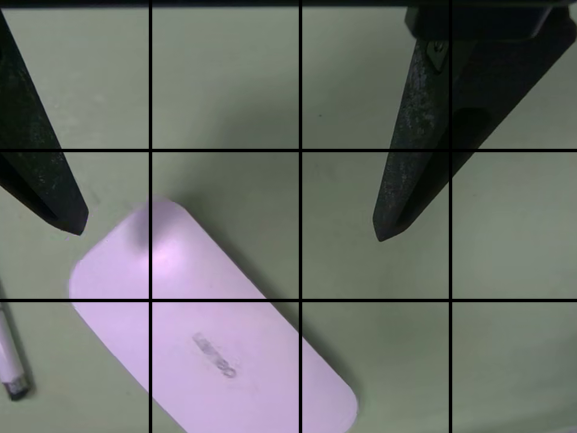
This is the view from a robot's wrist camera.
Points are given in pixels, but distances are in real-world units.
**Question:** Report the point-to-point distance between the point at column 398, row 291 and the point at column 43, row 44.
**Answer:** My estimate is 204 mm.

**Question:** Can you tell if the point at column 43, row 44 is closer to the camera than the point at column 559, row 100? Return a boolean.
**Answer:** true

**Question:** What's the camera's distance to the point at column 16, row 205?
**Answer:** Approximately 169 mm.

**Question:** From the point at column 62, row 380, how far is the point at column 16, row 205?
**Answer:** ~84 mm

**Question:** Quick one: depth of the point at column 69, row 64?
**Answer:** About 170 mm from the camera.

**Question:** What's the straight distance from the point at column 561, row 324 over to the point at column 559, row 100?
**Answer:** Best guess: 113 mm.

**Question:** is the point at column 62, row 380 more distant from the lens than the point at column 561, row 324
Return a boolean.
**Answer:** false

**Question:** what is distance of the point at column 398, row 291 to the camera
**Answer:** About 194 mm.

